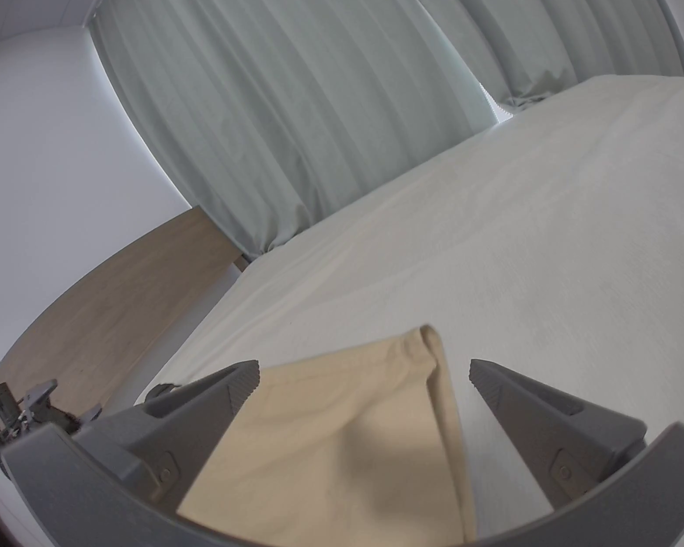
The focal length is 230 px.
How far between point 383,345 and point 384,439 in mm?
91

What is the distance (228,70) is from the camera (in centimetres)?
72.2

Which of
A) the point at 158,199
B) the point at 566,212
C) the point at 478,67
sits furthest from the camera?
the point at 158,199

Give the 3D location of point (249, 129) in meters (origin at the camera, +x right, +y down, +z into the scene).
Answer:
(-0.435, -0.640, 0.875)

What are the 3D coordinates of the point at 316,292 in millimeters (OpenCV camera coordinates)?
(-48, 36, 423)

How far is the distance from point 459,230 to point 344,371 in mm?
232

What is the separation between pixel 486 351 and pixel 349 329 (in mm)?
160

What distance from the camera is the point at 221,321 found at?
0.68 metres

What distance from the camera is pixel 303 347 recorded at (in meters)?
0.30

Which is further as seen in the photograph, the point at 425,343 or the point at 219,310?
the point at 219,310

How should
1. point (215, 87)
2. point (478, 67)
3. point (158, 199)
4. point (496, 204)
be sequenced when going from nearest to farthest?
point (496, 204) < point (478, 67) < point (215, 87) < point (158, 199)

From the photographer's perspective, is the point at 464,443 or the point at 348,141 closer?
the point at 464,443

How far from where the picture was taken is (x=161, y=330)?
813 mm

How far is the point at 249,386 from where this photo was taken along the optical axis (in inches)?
3.70

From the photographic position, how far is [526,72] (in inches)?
18.40

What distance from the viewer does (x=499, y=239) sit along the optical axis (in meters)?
0.22

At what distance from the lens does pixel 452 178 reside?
46.0 centimetres

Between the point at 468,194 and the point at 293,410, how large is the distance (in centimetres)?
41.0

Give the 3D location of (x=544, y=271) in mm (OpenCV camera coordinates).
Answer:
(171, 3, 149)

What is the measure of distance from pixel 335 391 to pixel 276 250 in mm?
992

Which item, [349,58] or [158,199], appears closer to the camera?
[349,58]

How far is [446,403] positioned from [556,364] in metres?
0.07

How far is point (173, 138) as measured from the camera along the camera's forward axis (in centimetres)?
97.2
